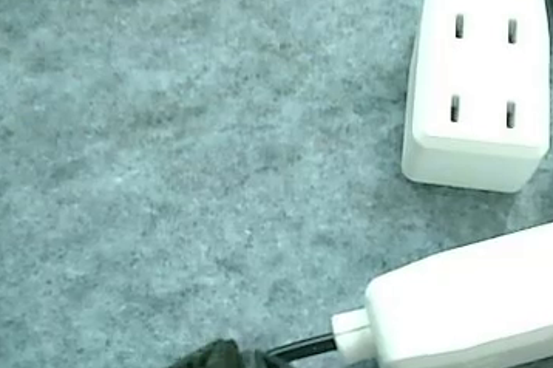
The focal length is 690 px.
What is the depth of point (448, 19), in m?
0.16
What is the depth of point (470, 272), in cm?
13.1
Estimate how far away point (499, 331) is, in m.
0.13
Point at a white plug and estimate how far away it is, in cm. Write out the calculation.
Location: (476, 132)
Edges: (409, 71), (549, 83)
Span in the image = √((549 - 409)² + (83 - 71)²) = 141 px
True span ≈ 3.1 cm
Depth = focal length × true span / span in the image = 690 × 3.1 / 141 = 15.2 cm
